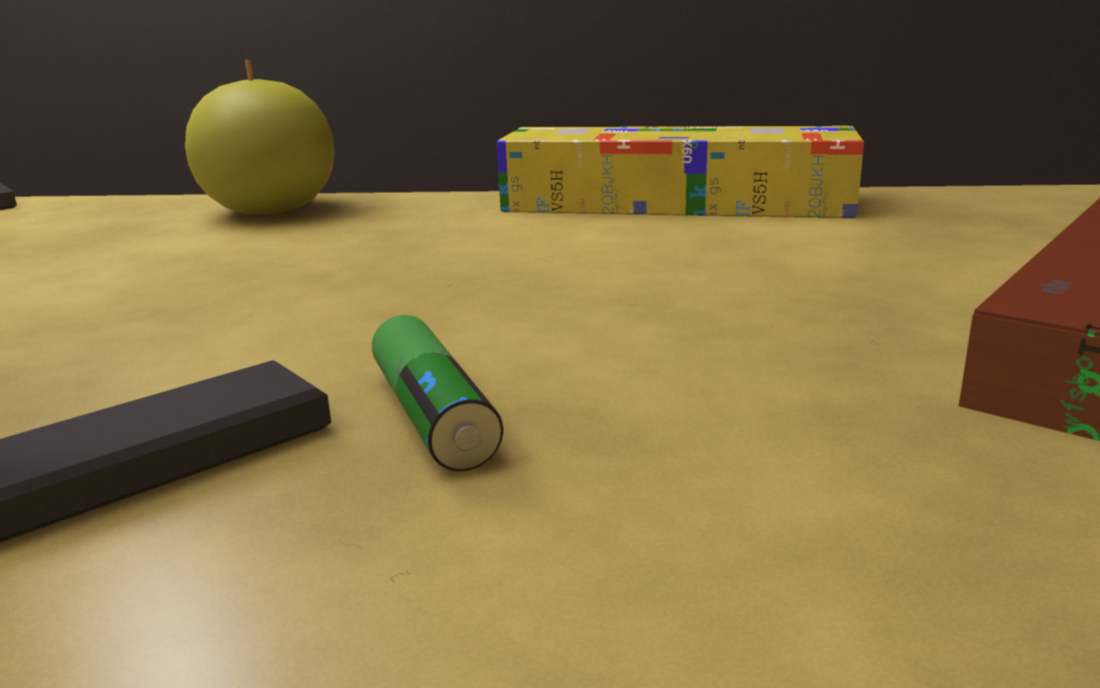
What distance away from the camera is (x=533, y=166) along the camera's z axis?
440 mm

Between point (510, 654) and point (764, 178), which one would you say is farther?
point (764, 178)

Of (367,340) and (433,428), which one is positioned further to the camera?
(367,340)

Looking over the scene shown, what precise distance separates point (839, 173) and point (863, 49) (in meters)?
0.267

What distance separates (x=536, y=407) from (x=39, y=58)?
0.658 meters

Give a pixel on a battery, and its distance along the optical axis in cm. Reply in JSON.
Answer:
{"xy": [436, 395], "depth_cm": 20.3}

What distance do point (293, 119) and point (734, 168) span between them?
0.719 ft

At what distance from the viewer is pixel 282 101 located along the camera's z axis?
43.3cm

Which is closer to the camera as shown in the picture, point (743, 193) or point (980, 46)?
point (743, 193)

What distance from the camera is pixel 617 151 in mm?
428

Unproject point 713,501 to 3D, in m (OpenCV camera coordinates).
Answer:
(0.035, 0.034, 0.188)

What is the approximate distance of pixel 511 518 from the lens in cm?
18.5

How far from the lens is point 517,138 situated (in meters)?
0.445

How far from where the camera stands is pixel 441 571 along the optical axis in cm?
16.8

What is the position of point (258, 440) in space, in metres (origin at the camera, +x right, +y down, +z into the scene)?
(-0.072, 0.024, 0.213)

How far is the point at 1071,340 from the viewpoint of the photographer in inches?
8.03

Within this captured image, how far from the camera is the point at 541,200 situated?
44.6 cm

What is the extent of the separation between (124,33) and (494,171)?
0.308m
